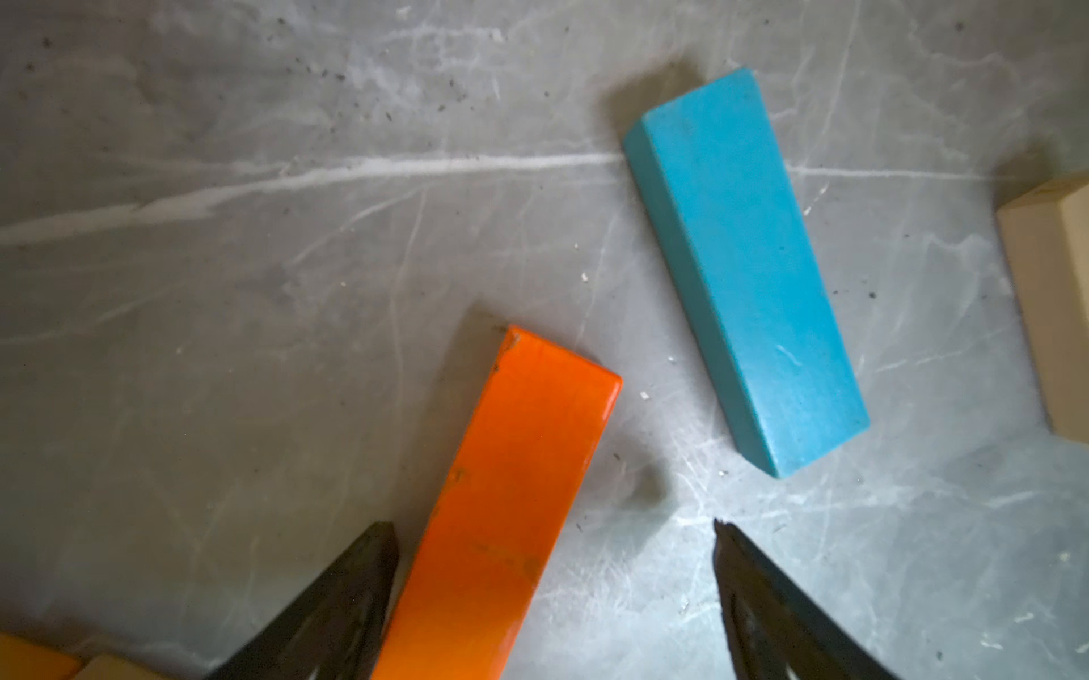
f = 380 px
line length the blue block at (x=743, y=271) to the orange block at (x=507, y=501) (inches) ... 2.9
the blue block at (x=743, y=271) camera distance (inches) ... 3.6
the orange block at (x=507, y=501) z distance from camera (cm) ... 8.6
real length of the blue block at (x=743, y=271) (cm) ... 8.9
